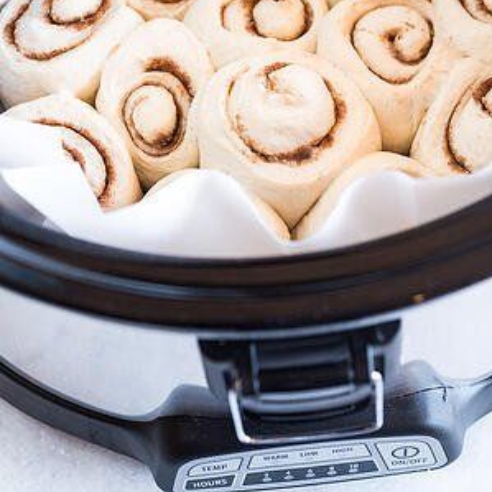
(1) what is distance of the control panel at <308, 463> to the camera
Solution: The control panel at <308, 463> sits 70.7 cm from the camera.
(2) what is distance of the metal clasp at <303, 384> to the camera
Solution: The metal clasp at <303, 384> sits 63.3 cm from the camera.
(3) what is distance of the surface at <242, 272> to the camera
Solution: The surface at <242, 272> sits 62.2 cm from the camera.
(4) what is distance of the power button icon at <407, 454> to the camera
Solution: The power button icon at <407, 454> sits 71.9 cm from the camera.
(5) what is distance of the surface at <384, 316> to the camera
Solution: The surface at <384, 316> sits 61.3 cm from the camera.
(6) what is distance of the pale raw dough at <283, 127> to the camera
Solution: The pale raw dough at <283, 127> sits 76.9 cm from the camera.
